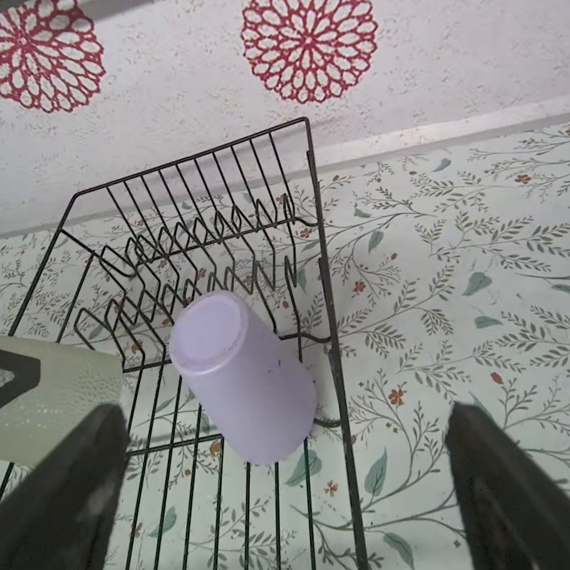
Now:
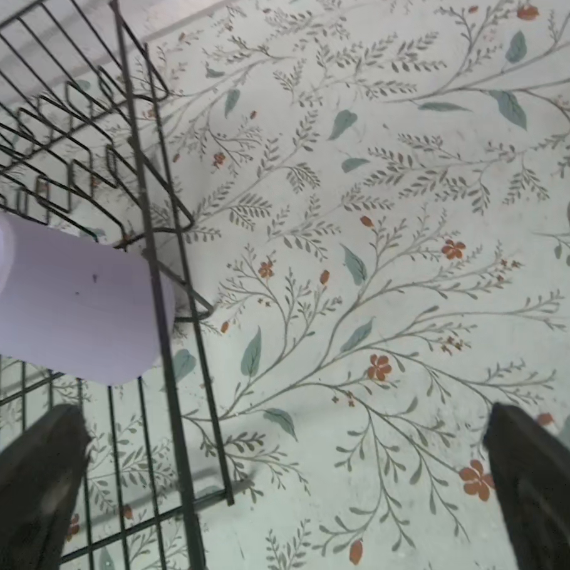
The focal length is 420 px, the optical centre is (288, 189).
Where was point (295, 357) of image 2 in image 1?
[419, 489]
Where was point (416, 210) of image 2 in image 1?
[547, 380]
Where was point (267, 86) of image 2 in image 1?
[408, 235]
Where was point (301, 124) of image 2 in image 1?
[438, 275]
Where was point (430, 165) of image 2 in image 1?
[562, 341]
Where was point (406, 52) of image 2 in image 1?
[540, 235]
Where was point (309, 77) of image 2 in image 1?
[448, 237]
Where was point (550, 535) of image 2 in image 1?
on the gripper
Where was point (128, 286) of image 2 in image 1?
[295, 377]
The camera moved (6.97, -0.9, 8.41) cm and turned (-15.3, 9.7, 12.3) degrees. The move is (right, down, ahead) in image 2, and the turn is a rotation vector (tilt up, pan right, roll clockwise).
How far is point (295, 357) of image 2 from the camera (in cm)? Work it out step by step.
Match in image 1: (419, 489)
Lens distortion: small, but non-square pixels can throw off triangulation
Estimated depth ≈ 29.6 cm
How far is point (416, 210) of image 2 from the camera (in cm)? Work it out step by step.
Match in image 1: (547, 380)
Lens distortion: small, but non-square pixels can throw off triangulation
Estimated depth ≈ 31.1 cm
